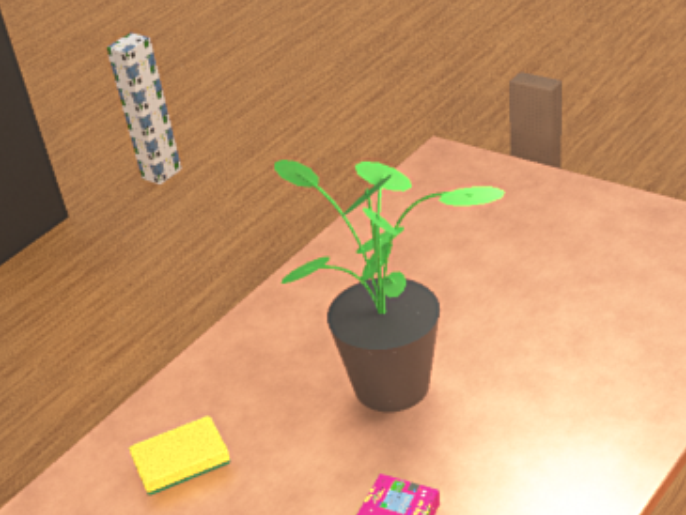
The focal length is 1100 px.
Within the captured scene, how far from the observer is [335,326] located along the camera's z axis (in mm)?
1388

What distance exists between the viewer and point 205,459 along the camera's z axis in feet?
4.496

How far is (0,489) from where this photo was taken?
2.612m

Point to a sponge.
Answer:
[179,455]

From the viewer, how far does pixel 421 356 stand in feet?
4.525
